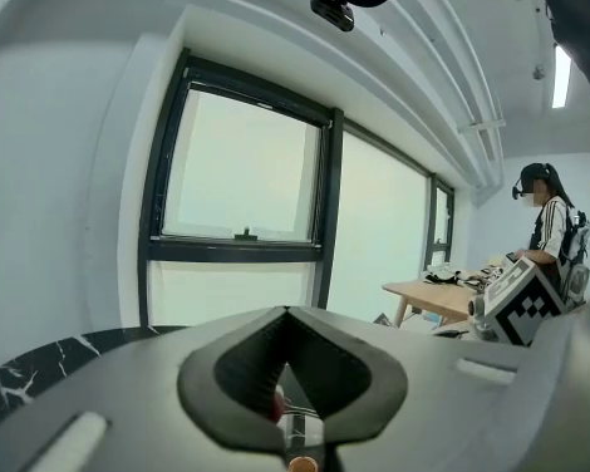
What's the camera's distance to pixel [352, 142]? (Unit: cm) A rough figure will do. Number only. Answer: 121
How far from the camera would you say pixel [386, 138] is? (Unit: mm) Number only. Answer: 1317
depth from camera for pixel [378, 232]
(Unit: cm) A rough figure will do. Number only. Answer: 146
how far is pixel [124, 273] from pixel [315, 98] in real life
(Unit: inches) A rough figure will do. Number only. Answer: 48
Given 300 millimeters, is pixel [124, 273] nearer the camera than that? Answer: No.
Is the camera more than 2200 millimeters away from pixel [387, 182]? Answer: No.
